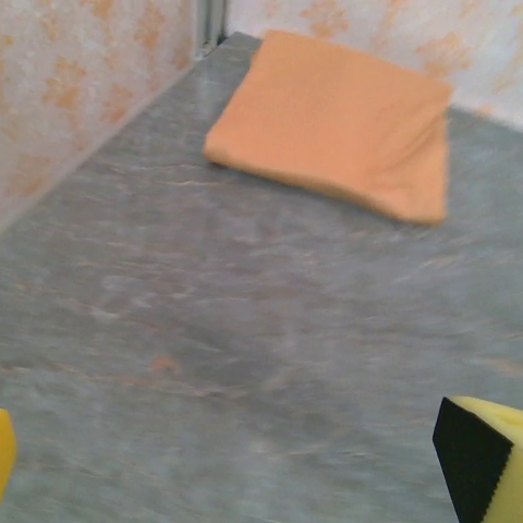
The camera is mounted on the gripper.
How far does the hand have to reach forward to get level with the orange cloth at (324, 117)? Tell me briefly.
36.4 centimeters in the pointing direction.
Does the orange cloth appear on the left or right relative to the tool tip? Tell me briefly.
Right, no doubt.
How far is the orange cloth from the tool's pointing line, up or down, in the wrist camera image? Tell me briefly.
1.9 centimeters up.
